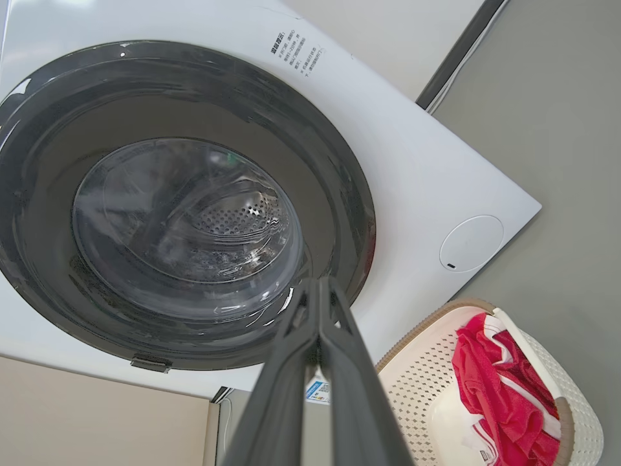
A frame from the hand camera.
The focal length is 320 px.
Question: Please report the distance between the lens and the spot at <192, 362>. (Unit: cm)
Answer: Estimated at 54.0 centimeters.

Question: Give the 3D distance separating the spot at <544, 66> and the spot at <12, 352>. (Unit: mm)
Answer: The distance is about 1561 millimeters.

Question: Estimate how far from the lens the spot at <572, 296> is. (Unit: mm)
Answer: The depth is 425 millimeters.

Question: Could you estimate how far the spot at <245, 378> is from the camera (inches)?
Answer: The spot at <245, 378> sits about 24.8 inches away.

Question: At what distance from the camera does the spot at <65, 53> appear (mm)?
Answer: Looks like 308 millimeters.

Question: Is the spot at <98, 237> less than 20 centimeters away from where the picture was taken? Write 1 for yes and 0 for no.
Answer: 0

